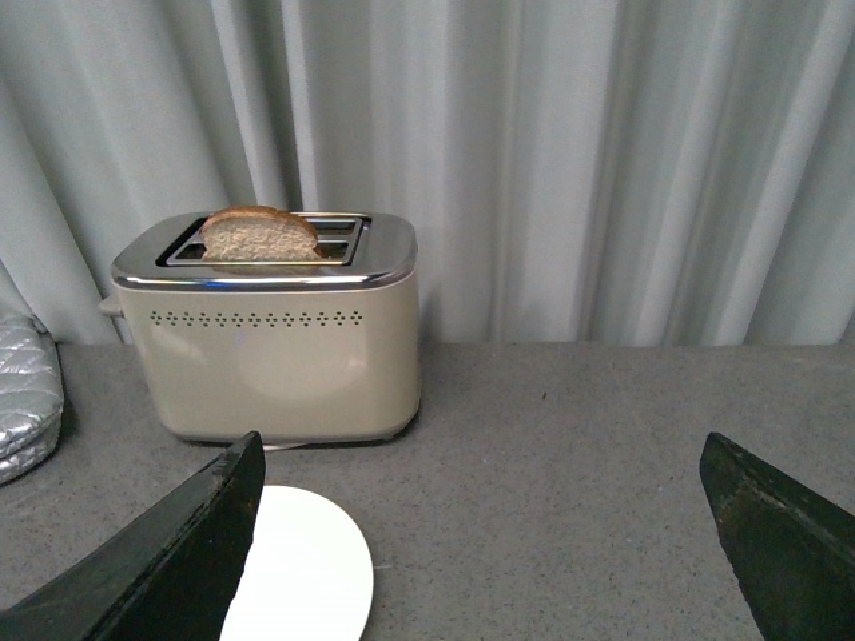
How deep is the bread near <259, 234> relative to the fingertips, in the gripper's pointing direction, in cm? 32.7 cm or so.
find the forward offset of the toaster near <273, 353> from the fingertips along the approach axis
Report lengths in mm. Roughly 295 mm ahead of the tips.
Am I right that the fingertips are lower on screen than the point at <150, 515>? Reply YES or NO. NO.
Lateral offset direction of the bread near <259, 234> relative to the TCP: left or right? Should be left.
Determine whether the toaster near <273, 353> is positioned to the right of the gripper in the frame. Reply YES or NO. NO
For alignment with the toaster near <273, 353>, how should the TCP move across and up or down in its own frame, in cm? It's 13.7 cm to the left and 17.0 cm down in the gripper's frame.
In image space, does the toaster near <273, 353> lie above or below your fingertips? The toaster near <273, 353> appears above the fingertips in the photo.
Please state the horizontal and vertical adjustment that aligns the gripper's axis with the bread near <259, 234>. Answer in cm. In the gripper's own frame, pointing the fingers straight at the bread near <259, 234> calls for a shift of 14.3 cm to the left and 7.8 cm down.
